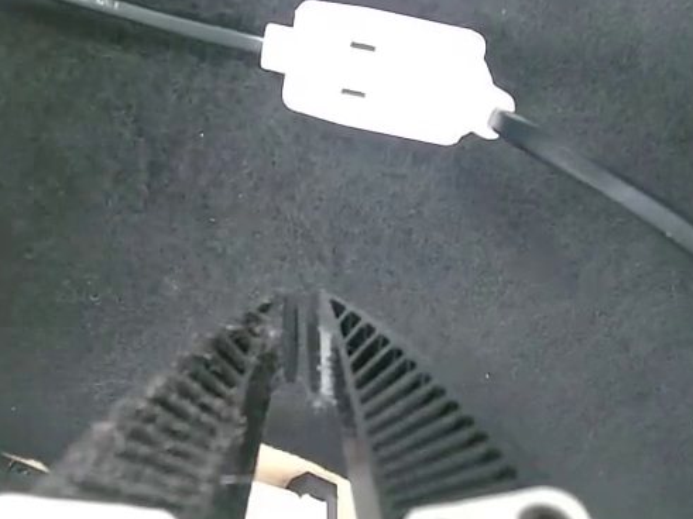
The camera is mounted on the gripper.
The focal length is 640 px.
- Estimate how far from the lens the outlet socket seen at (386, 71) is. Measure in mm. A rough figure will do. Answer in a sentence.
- I'd say 160mm.
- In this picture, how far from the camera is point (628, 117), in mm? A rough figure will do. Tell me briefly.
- Roughly 182mm from the viewpoint.
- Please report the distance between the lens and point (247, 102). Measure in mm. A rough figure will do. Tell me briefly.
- Depth: 182mm.
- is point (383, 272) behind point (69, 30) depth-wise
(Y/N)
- Y
